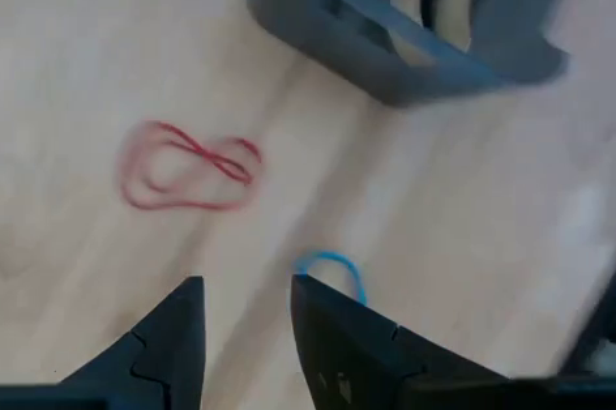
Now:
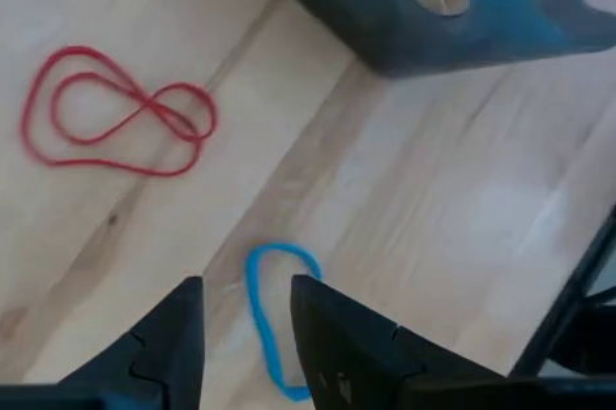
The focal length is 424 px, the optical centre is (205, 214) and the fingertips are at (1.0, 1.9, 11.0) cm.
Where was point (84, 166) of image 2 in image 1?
[167, 208]
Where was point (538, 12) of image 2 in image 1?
[483, 63]
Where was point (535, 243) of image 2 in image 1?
[567, 237]
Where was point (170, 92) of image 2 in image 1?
[225, 146]
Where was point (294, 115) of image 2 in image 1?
[324, 150]
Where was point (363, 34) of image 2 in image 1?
[372, 80]
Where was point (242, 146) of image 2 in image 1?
[284, 180]
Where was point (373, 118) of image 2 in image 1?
[394, 143]
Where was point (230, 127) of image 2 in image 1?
[273, 166]
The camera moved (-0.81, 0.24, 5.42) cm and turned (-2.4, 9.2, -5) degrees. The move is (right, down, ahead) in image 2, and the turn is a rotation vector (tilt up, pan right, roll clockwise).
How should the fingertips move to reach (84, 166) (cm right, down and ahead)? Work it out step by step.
In image 1: (167, 208)
Lens distortion: small
Without the rotation = (167, 208) rotated by (2.4, -9.2, 5) degrees = (98, 183)
Parallax in y = 183 - 166 = 17 px
Pixels from centre = 183 - 214 = -31 px
Depth = (focal length * move down - pixels from centre * move ahead) / parallax = (424 * 0.24 - (-31) * 5.42) / 17 = (101.76 - (-168.02)) / 17 = 269.78 / 17 = 15.9 cm
Right of the camera = (x - centre x) * depth / focal length = (84 - 205) * 15.9 / 424 = -4.5 cm
Down from the camera = (y - centre y) * depth / focal length = (166 - 214) * 15.9 / 424 = -1.8 cm
Offset = (right, down, depth) - fingertips = (-4.5, -1.8, 15.9) - (1.0, 1.9, 11.0) = (-5.5, -3.7, 4.9) cm
Is that point where the fingertips would close? no
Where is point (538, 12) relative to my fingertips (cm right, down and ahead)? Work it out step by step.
In image 1: (483, 63)
Lens distortion: small
Without the rotation = (483, 63) rotated by (2.4, -9.2, 5) degrees = (409, 77)
Parallax in x = 409 - 538 = -129 px
Pixels from centre = 409 - 205 = 204 px
Depth = (focal length * move right - pixels from centre * move ahead) / parallax = (424 * (-0.81) - 204 * 5.42) / (-129) = (-343.44 - 1105.68) / (-129) = -1449.12 / (-129) = 11.2 cm
Right of the camera = (x - centre x) * depth / focal length = (538 - 205) * 11.2 / 424 = 8.8 cm
Down from the camera = (y - centre y) * depth / focal length = (12 - 214) * 11.2 / 424 = -5.3 cm
Offset = (right, down, depth) - fingertips = (8.8, -5.3, 11.2) - (1.0, 1.9, 11.0) = (7.8, -7.2, 0.2) cm
Is that point where the fingertips would close? no
